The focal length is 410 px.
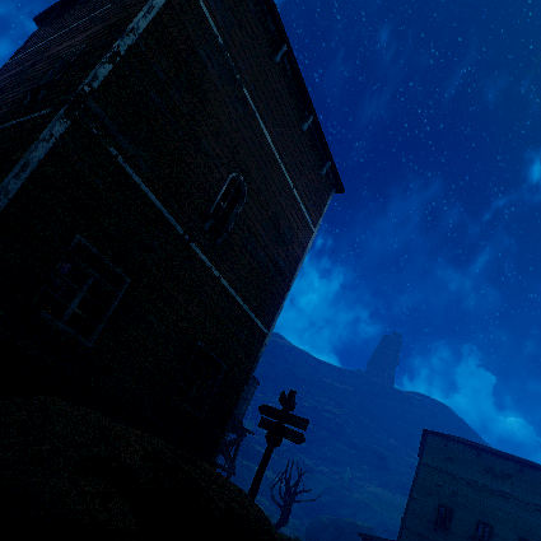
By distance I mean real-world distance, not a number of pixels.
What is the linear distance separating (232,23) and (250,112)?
6.19ft

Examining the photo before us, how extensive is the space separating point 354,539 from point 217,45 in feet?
178

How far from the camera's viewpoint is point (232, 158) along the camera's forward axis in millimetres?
10287

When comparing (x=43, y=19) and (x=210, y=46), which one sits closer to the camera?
(x=210, y=46)

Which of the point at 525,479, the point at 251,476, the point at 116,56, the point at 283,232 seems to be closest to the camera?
the point at 116,56

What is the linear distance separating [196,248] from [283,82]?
5.59 m

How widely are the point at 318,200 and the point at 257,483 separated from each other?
907cm

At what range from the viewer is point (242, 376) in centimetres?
1134

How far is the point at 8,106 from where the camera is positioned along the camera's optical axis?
29.6 feet

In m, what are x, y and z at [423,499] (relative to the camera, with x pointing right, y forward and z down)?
(9.23, 24.66, 14.06)

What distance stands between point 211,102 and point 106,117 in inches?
115

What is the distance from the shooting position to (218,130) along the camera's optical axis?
977 centimetres

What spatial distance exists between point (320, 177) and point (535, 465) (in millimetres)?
22879

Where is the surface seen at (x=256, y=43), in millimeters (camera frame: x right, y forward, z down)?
(-421, 10751, -5507)

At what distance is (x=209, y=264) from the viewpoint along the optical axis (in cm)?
982

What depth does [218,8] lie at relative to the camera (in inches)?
374

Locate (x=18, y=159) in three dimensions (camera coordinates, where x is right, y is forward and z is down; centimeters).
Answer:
(-405, 633, -176)

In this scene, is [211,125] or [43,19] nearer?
[211,125]

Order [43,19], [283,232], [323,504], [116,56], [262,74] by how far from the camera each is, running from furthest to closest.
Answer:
[323,504], [43,19], [283,232], [262,74], [116,56]

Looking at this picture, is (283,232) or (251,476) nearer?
(283,232)

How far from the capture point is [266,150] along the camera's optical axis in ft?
37.6

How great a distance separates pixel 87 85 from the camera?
692 cm

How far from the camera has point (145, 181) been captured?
26.6 ft
